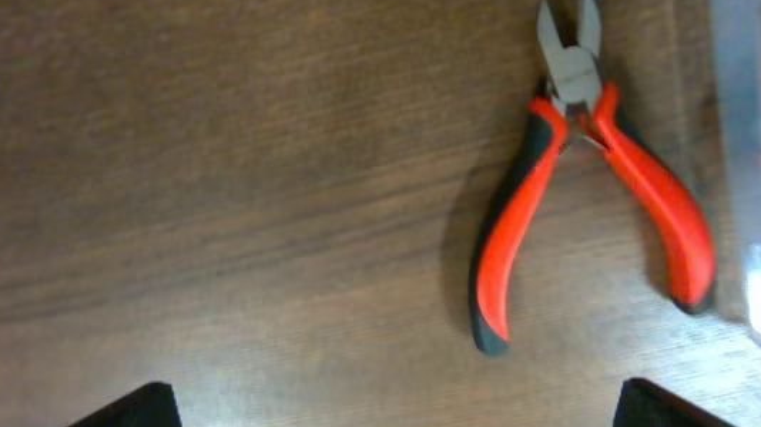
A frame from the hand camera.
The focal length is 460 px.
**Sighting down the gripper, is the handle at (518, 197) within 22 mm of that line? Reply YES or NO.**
NO

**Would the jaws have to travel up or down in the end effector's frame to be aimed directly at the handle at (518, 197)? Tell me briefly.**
You'd move up.

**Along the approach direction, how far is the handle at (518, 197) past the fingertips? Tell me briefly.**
62 mm more.

